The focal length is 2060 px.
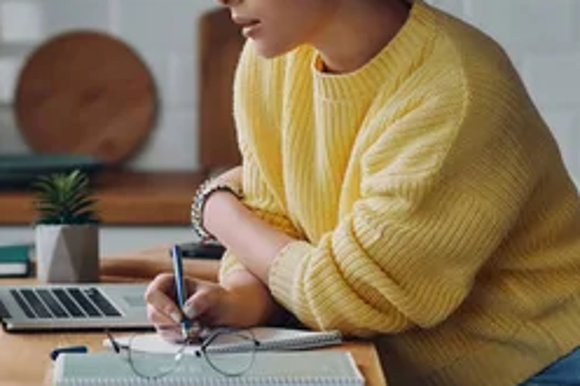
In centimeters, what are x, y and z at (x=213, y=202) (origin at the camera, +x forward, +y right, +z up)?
(286, -11, -1)

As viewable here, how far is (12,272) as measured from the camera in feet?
10.4

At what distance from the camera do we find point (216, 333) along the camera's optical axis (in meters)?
2.59

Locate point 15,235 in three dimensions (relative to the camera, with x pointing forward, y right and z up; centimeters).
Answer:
(417, -56, -9)

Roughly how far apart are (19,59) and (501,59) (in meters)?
2.24

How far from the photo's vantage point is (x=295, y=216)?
284 centimetres

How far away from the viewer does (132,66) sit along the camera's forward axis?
4.68 metres

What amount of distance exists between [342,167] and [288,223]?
16 centimetres

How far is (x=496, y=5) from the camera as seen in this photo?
4.71m

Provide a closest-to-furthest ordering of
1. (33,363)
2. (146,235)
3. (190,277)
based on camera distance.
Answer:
1. (33,363)
2. (190,277)
3. (146,235)

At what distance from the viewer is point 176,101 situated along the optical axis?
4.71 metres

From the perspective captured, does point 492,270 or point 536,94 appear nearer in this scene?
point 492,270

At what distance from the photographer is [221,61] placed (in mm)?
4669

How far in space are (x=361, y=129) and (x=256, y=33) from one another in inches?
7.6

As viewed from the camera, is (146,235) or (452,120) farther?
(146,235)

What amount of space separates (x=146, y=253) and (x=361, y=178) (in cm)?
77

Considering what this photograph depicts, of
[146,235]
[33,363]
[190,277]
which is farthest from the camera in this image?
[146,235]

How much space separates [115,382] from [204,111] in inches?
93.7

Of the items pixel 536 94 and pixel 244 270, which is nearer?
pixel 244 270

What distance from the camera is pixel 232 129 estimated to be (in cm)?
464

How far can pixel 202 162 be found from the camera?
470 cm

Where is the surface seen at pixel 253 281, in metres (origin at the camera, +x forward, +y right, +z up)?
(2.72, -0.05, -0.12)

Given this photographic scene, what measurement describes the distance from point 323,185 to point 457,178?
28 centimetres
